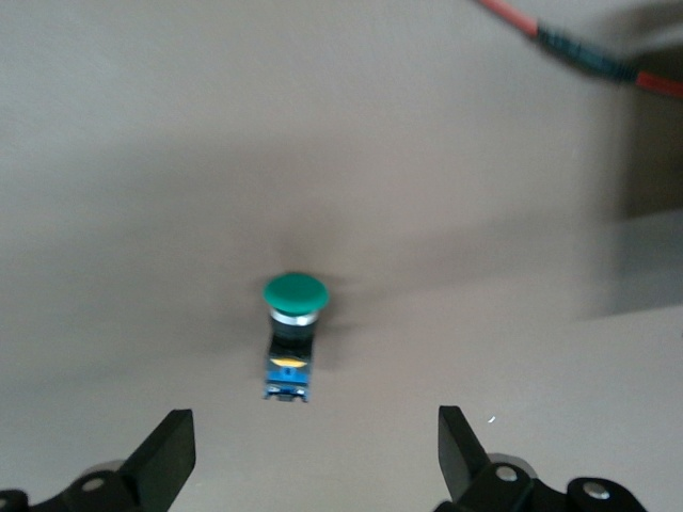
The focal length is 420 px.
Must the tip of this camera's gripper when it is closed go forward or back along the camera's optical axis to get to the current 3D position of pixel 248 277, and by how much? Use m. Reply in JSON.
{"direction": "forward", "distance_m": 0.100}

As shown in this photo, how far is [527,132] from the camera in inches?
9.01

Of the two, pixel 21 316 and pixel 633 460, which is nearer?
pixel 21 316

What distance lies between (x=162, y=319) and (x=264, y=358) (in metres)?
0.073

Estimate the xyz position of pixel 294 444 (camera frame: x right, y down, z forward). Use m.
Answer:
(-0.040, 0.146, 0.328)

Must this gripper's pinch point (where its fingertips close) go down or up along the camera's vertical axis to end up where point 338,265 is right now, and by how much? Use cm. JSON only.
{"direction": "up", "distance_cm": 5.9}

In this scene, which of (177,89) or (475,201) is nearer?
(177,89)

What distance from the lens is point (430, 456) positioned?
33.8cm

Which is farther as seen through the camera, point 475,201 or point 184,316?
point 184,316

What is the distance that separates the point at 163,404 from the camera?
308 millimetres

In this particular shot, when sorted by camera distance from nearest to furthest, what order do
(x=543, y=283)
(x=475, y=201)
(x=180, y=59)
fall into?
1. (x=180, y=59)
2. (x=475, y=201)
3. (x=543, y=283)

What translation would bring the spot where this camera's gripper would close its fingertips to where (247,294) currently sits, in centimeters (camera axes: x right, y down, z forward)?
(-5.3, -4.0, 10.5)

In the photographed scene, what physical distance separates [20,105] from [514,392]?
1.188 ft

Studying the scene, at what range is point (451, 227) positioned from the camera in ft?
0.827

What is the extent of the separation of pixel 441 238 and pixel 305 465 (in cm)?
22.1

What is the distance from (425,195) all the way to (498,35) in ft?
0.292

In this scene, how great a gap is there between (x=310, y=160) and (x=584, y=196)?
164 millimetres

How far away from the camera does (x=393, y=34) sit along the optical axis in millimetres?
207

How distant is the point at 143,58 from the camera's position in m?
0.209

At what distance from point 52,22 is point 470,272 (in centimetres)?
26.3

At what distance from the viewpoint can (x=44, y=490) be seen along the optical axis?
1.127 ft

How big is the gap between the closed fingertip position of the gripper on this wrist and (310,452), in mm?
193

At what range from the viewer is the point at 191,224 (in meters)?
0.247

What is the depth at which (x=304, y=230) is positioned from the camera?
0.825 feet

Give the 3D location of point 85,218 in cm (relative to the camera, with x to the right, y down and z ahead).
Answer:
(-15.4, -2.5, 24.4)

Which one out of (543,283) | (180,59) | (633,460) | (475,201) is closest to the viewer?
(180,59)

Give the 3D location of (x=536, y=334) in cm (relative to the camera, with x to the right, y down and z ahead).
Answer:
(13.4, 5.2, 28.8)
